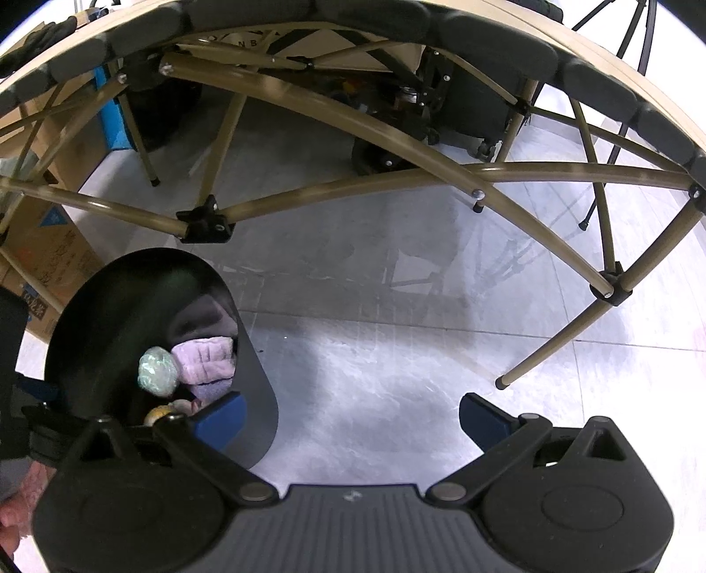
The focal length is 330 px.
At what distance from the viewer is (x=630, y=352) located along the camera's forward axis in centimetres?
57.7

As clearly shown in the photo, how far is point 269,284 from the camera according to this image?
582mm

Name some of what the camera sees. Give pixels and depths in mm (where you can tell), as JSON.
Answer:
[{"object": "green ball", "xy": [155, 369], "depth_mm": 381}, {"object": "bin", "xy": [260, 397]}]

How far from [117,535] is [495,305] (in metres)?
0.650

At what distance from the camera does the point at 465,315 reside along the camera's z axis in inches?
23.00

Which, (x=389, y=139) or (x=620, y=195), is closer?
(x=389, y=139)

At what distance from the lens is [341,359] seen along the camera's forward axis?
52.9cm

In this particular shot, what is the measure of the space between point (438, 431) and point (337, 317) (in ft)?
0.834

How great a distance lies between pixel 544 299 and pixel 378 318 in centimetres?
37.0

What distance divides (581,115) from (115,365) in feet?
2.183

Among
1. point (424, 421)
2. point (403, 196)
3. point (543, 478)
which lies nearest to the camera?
point (543, 478)

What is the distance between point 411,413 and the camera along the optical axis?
19.50 inches

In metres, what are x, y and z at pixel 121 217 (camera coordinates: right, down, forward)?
(-0.198, -0.085, 0.217)

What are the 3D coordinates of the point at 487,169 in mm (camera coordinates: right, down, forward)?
(84, -93, 179)

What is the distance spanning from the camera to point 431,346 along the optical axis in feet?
1.807

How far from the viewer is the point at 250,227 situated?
0.642m

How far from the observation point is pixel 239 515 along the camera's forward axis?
47mm

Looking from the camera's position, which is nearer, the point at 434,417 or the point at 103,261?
the point at 434,417
